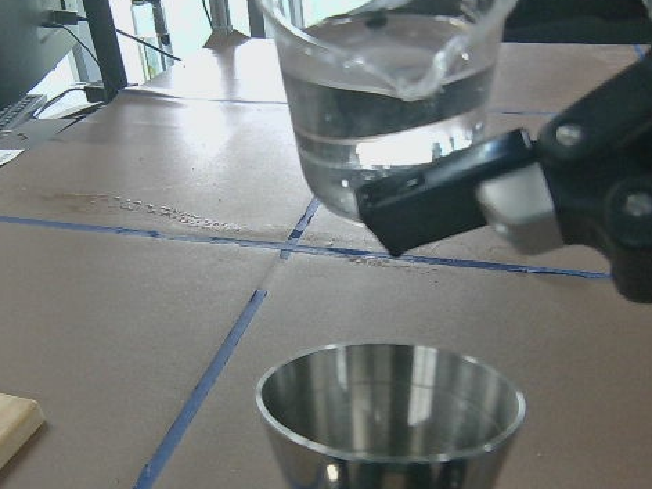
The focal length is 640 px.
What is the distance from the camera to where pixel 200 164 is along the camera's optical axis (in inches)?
30.20

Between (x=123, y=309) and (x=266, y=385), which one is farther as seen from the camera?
(x=123, y=309)

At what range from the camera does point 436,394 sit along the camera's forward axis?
0.633 ft

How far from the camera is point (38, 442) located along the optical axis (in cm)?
39.1

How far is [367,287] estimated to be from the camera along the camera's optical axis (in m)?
0.523

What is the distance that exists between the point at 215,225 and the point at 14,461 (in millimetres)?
301

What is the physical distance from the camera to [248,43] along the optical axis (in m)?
1.294

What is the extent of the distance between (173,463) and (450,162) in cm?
30.1

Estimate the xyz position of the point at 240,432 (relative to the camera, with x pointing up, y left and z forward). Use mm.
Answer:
(-115, 53, 391)

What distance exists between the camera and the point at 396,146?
5.41 inches

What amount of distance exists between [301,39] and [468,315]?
1.234 ft

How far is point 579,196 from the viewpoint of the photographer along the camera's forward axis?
121mm

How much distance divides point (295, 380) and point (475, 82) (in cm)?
9.8

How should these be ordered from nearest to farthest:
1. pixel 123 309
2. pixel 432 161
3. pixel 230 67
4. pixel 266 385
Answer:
pixel 432 161
pixel 266 385
pixel 123 309
pixel 230 67

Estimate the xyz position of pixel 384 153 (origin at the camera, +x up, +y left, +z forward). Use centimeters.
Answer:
(2.0, -1.2, 13.9)

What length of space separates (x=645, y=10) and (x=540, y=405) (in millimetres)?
294

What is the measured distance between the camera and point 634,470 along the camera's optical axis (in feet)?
1.154

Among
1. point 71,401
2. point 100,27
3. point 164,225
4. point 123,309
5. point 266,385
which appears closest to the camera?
point 266,385

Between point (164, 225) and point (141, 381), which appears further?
point (164, 225)

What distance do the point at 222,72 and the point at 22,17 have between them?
1.038 ft

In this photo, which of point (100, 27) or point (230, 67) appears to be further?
point (230, 67)

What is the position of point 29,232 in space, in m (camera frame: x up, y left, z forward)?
(0.012, 0.291, 0.635)

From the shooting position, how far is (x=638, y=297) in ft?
0.391
